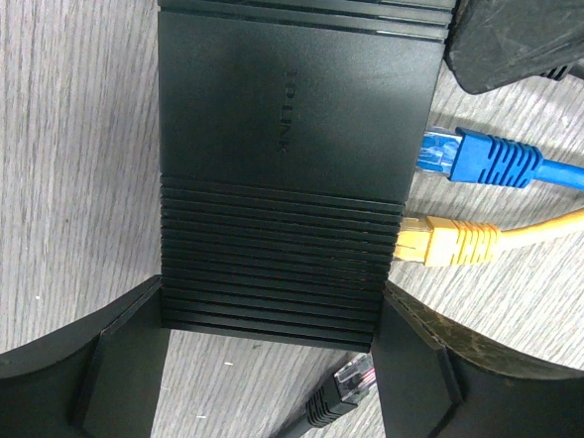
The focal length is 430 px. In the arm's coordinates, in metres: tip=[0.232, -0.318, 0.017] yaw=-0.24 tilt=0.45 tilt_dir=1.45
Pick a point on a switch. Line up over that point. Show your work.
Switch: at (292, 141)
Going straight down, the gripper lands at: (265, 283)
Offset right in the picture ≈ 0.009 m
Offset up in the picture ≈ 0.056 m
Picture right, in the arm's axes = (cos(yaw), sin(yaw)) = (cos(-0.24), sin(-0.24)) = (0.971, -0.238)
Picture up, in the arm's axes = (-sin(yaw), cos(yaw)) = (0.238, 0.971)
Move = offset right · picture right + offset up · picture up = 0.009 · (0.971, -0.238) + 0.056 · (0.238, 0.971) = (0.022, 0.052) m
New position = tip + move = (0.232, -0.318) + (0.022, 0.052) = (0.254, -0.266) m
Distance to move = √(0.022² + 0.052²) = 0.056 m
Lined up already (within 0.02 m)? 0.056 ≥ 0.02, so no
